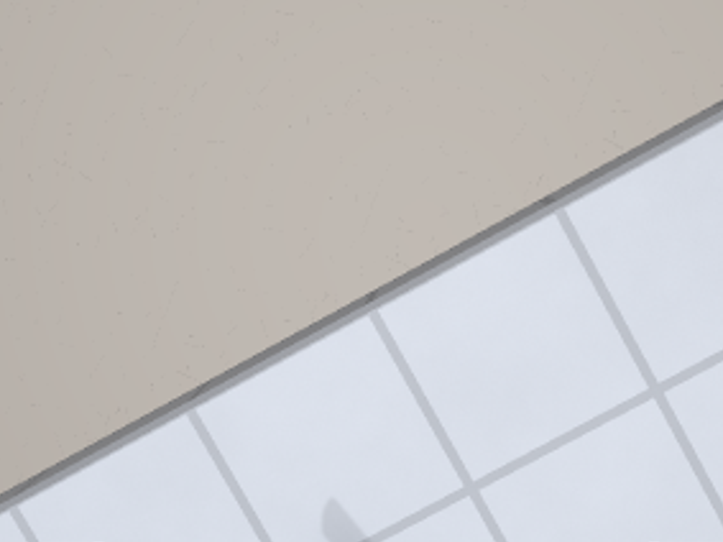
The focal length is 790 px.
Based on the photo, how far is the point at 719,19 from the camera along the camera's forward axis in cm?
84.2

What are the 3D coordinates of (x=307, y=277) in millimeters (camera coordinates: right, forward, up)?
(-59, 918, -7)

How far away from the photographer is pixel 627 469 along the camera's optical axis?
0.22 metres

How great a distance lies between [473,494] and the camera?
226 mm

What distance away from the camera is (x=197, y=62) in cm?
89.7

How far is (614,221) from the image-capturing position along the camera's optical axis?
0.699ft

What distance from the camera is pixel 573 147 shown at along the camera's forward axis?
0.87 meters

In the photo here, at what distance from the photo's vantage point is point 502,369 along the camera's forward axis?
0.22 meters

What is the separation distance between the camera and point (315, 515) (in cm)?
23.1

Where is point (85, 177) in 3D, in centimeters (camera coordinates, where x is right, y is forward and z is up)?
(-31.2, 92.4, 10.8)

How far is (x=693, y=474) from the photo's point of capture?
0.22 m
